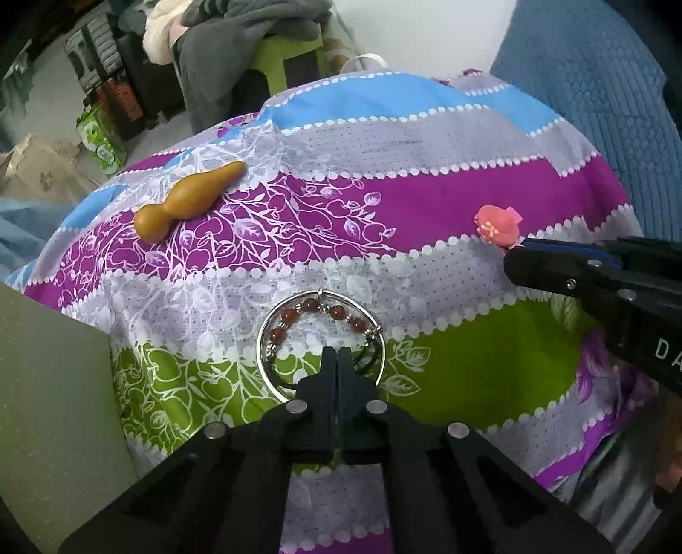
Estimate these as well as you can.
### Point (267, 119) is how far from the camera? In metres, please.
I'd estimate 0.185 metres.

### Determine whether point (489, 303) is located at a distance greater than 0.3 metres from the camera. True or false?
False.

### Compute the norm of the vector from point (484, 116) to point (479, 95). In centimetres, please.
I'd say 6.9 centimetres.

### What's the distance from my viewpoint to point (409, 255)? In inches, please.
5.9 inches or so.

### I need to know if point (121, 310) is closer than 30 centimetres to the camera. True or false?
True.

